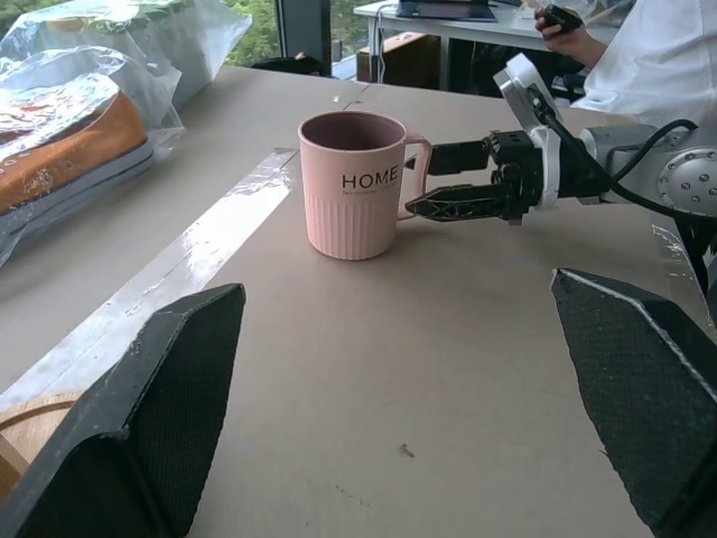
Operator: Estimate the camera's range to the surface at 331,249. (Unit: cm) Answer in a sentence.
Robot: Its depth is about 35.5 cm.
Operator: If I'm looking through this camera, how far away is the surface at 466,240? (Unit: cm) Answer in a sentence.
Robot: Its depth is about 38.0 cm.
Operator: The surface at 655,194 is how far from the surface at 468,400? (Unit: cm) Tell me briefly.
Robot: approx 21.2 cm
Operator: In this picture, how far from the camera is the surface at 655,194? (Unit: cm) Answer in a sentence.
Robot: It's roughly 32.1 cm from the lens.
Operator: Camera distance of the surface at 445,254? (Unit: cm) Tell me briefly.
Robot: Around 36.3 cm.
